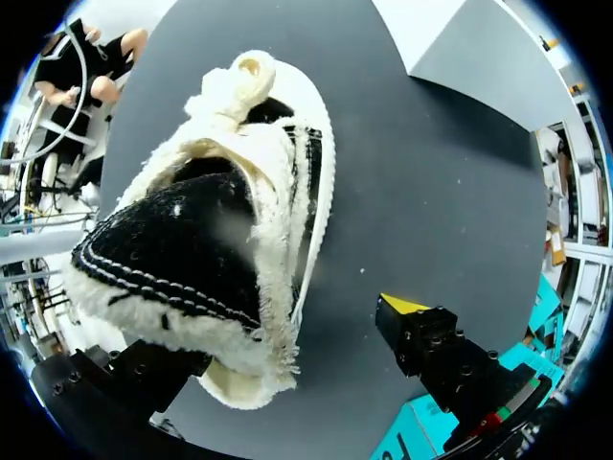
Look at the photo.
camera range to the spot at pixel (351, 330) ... 155 mm
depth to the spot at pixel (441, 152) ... 150 mm
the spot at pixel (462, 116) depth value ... 148 mm
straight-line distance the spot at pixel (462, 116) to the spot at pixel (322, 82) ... 159 mm
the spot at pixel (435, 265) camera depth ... 154 mm
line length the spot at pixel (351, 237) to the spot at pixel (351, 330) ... 81 mm
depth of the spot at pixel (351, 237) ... 152 mm
